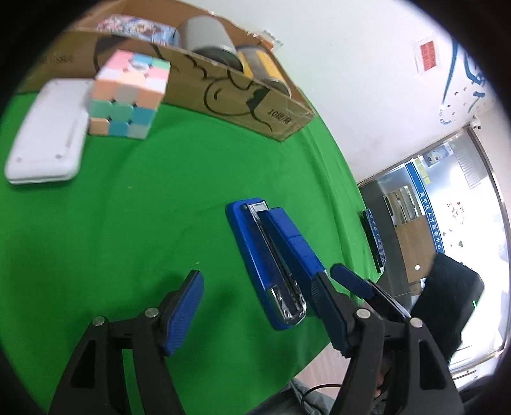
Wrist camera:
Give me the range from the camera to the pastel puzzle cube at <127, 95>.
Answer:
About 94 millimetres from the camera.
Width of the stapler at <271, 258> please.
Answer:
I'd estimate 56 millimetres.
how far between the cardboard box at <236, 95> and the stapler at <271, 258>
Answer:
Roughly 175 millimetres.
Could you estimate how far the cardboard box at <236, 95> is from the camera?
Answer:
Around 187 millimetres.
